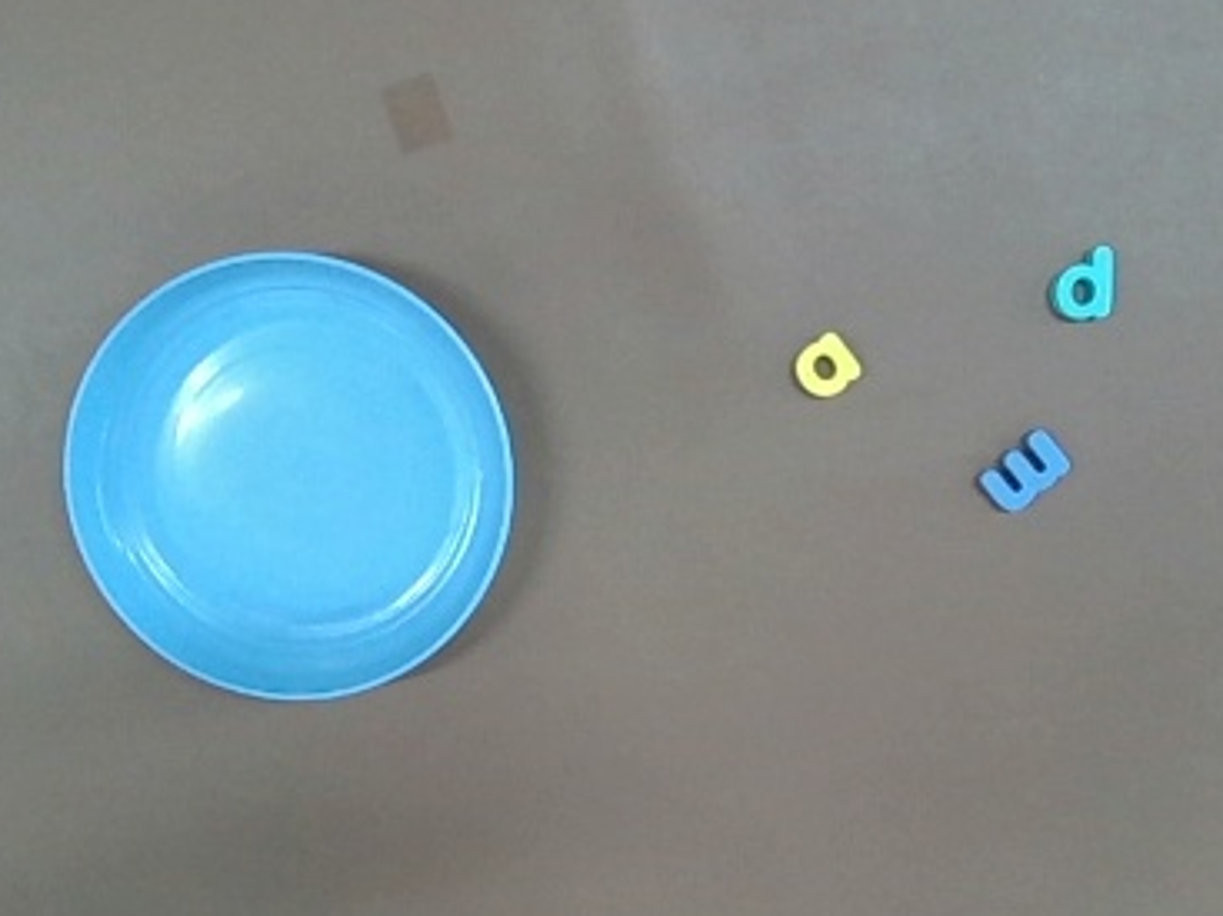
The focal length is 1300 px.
> The blue plate located at column 288, row 471 width? No need to be exact.
20 cm
> The blue plate located at column 288, row 471 is how far from the camera? No need to be exact.
58 cm
